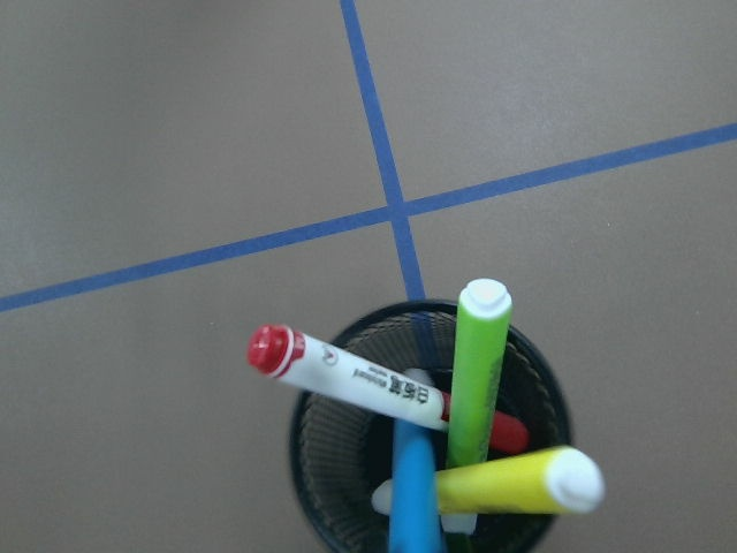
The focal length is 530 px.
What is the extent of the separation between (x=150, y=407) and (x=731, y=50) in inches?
15.63

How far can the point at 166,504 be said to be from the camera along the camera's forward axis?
27.2cm

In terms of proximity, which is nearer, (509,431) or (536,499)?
(536,499)

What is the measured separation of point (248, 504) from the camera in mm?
265

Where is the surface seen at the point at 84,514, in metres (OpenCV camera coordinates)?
(-0.149, 0.126, 0.278)

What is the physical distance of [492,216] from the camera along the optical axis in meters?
0.301

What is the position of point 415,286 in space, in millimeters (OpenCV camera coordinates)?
(26, 6, 293)

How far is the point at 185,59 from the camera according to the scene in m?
0.392

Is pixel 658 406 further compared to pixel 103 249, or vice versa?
pixel 103 249

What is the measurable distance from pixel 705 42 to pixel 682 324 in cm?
18.3

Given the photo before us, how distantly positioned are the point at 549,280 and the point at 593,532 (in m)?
0.121

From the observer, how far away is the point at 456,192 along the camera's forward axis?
31.1 cm

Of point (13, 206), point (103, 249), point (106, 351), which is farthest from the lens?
point (13, 206)

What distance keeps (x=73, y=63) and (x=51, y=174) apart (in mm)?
102

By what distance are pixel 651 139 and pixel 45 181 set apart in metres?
0.393

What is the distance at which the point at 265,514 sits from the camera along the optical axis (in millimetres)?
262

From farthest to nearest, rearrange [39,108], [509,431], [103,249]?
[39,108]
[103,249]
[509,431]

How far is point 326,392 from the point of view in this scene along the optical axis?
0.154 meters

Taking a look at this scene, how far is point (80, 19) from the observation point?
0.432 meters

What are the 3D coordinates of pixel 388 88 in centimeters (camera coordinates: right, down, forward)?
(1.3, -12.2, 34.8)

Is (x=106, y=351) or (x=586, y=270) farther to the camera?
(x=106, y=351)

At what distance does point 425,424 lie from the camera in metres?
0.179

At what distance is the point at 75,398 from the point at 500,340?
26.0 cm
